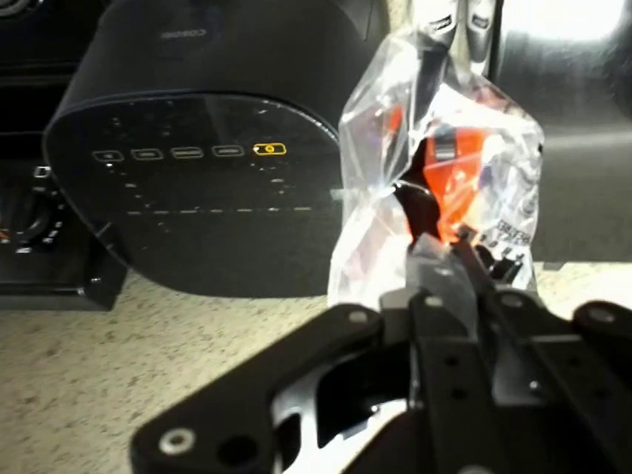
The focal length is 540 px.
Operator: Compute the depth of the surface at (170, 37) in camera coordinates.
Robot: Roughly 37.8 cm
Operator: Depth reading at the surface at (170, 124)?
Robot: Roughly 36.3 cm
Operator: By how much does the camera's distance to the surface at (164, 314) exceed its distance to the surface at (571, 33)?
Robot: Roughly 34.8 cm
Operator: what is distance of the surface at (608, 75) to the camera
Robot: Roughly 31.6 cm
Operator: How far is the surface at (318, 255) from me, looking through this camera?
Robot: Roughly 47.0 cm
Operator: What distance separates the surface at (571, 33) from the surface at (170, 37)?
Robot: Roughly 25.8 cm
Operator: Estimate the distance between the camera and the surface at (21, 361).
Robot: Roughly 64.5 cm
